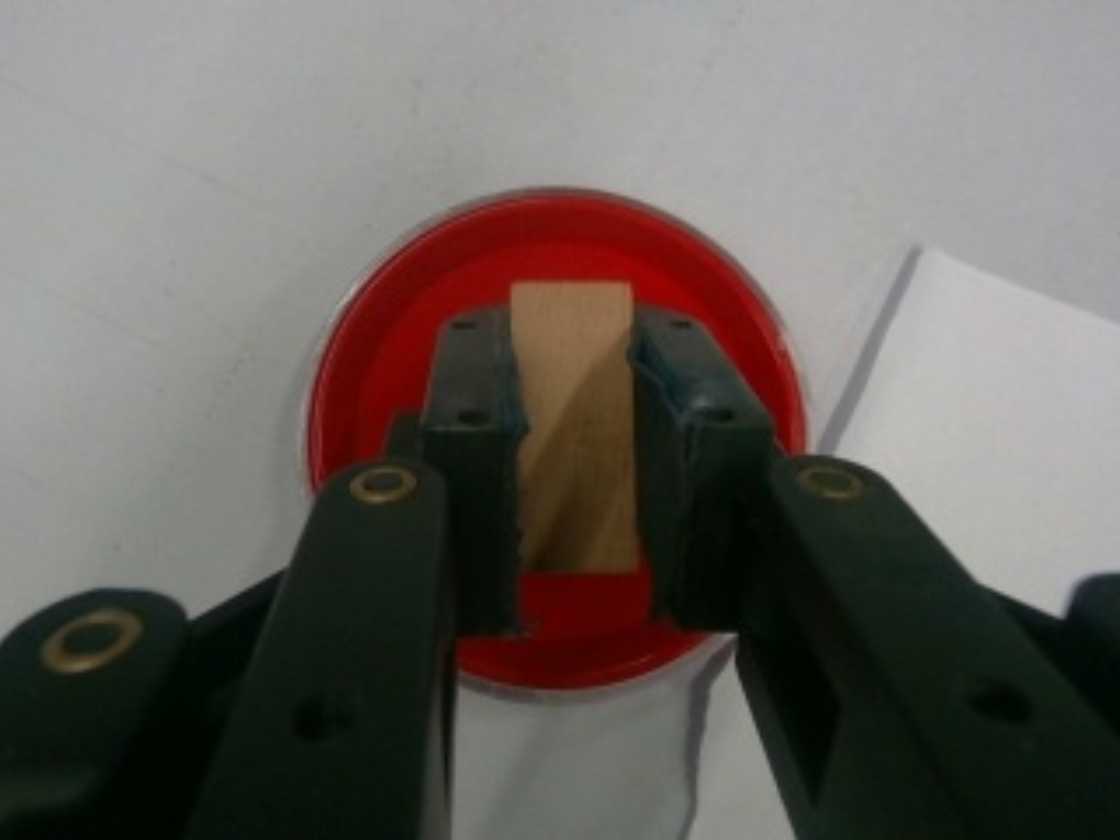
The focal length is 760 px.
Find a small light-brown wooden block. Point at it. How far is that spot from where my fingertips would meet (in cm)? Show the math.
Where the fingertips would meet: pixel (559, 387), depth ≈ 10.8 cm
Small light-brown wooden block: pixel (568, 316), depth ≈ 10.1 cm
Ahead = object depth - fingertip depth = 10.1 - 10.8 = -0.7 cm
Right of the fingertips ≈ 0.1 cm
Down from the fingertips ≈ -0.9 cm
Straight-line distance = sqrt(ahead^2 + right^2 + down^2) = sqrt((-0.7)^2 + 0.1^2 + (-0.9)^2) = 1.1 cm
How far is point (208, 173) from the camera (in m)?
0.136
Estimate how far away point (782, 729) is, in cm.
7.4
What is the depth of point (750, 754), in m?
0.122
